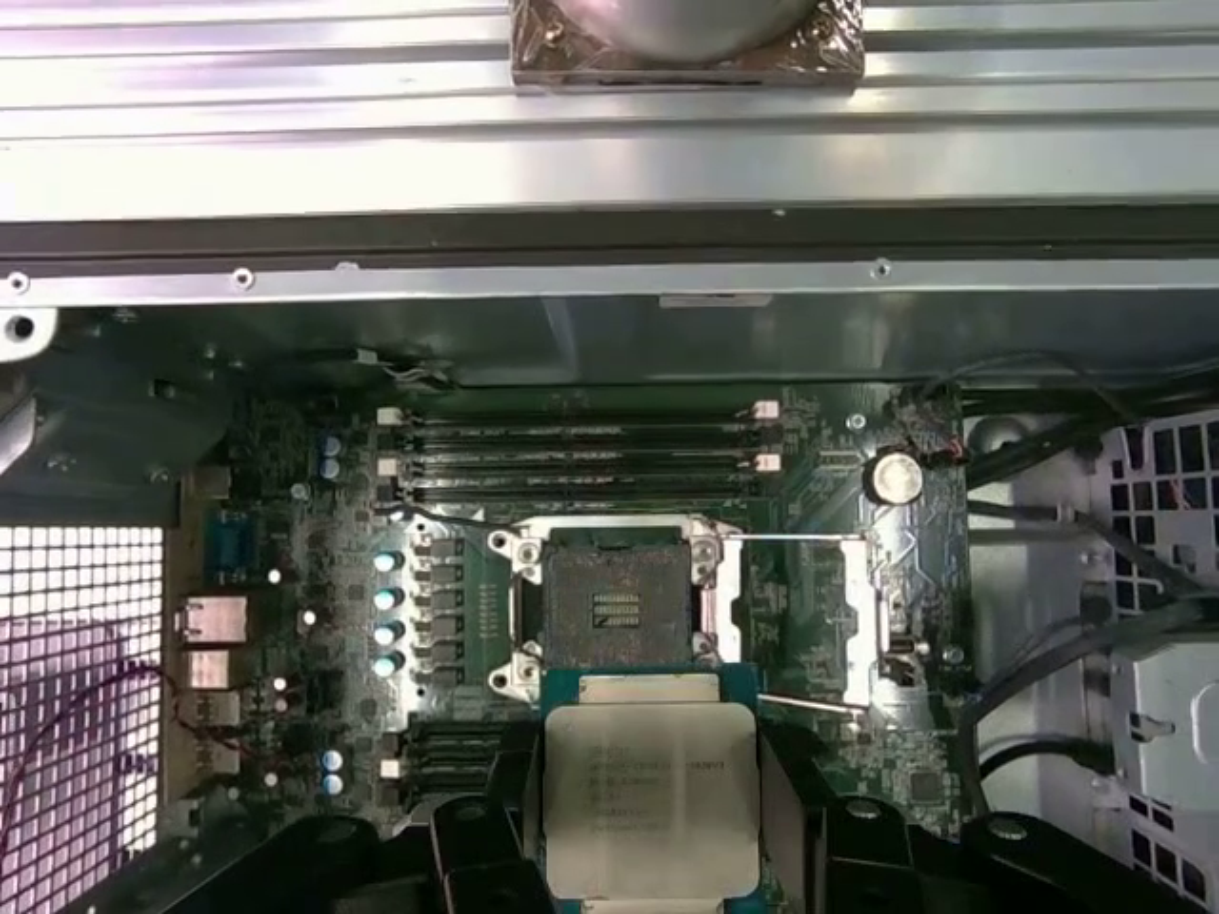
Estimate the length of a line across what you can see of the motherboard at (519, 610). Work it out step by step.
Physical span ≈ 29.9 cm
Edges: (189, 610), (968, 610)
Apparent span = 968 - 189 = 779 px
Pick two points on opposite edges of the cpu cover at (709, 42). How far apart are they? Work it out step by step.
Physical span ≈ 15.5 cm
Edges: (513, 42), (861, 42)
Apparent span = 861 - 513 = 348 px
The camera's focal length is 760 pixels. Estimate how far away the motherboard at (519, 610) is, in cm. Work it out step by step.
Distance = focal length * physical span / apparent span = 760 * 29.9 / 779 = 29.2 cm
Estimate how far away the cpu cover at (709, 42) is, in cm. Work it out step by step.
Distance = focal length * physical span / apparent span = 760 * 15.5 / 348 = 33.9 cm
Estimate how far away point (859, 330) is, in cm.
23.2
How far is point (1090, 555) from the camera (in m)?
0.315
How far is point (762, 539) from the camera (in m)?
0.305
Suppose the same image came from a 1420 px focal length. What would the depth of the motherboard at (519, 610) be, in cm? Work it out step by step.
Distance = focal length * physical span / apparent span = 1420 * 29.9 / 779 = 54.5 cm
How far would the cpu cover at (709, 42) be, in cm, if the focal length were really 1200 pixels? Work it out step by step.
Distance = focal length * physical span / apparent span = 1200 * 15.5 / 348 = 53.4 cm
